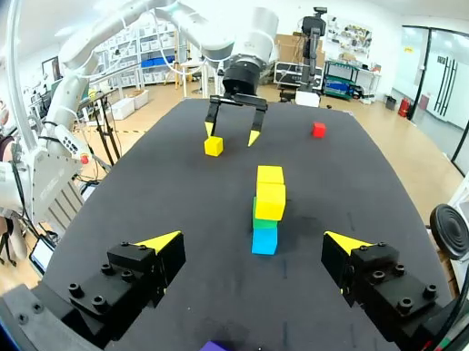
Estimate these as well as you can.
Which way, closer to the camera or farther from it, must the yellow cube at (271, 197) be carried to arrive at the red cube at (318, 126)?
farther
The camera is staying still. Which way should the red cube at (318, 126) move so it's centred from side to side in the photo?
left
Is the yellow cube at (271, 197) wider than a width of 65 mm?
nope
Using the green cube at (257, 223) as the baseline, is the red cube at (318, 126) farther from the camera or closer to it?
farther
